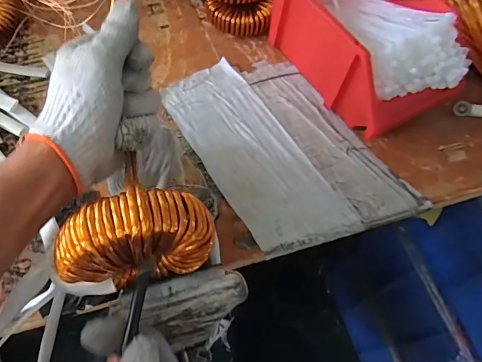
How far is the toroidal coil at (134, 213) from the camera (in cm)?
27.2
